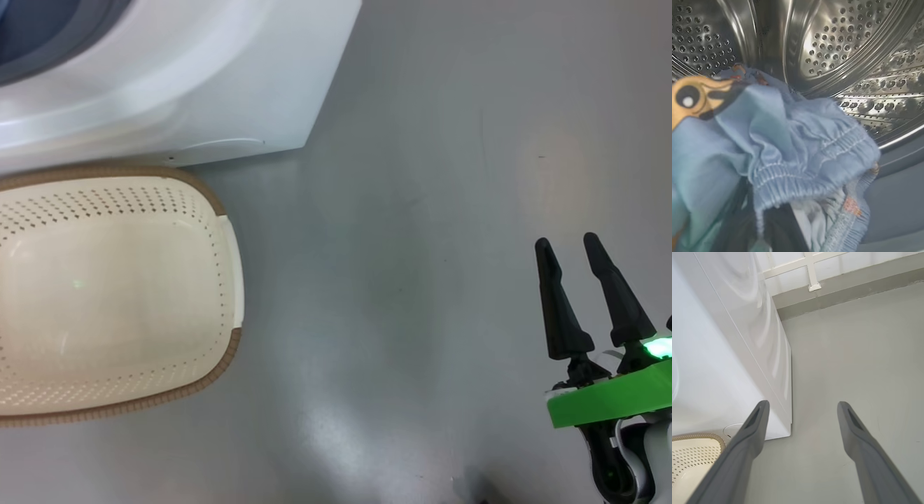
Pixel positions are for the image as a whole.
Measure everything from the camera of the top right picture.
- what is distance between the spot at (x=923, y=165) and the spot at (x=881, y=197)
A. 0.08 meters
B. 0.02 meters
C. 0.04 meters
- C. 0.04 meters
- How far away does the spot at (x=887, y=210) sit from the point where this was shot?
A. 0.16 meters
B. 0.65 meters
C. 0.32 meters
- A. 0.16 meters
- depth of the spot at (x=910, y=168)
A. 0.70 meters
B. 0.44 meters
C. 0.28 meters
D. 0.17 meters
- D. 0.17 meters
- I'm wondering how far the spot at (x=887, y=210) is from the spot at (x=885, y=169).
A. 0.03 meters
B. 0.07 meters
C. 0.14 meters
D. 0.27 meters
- A. 0.03 meters
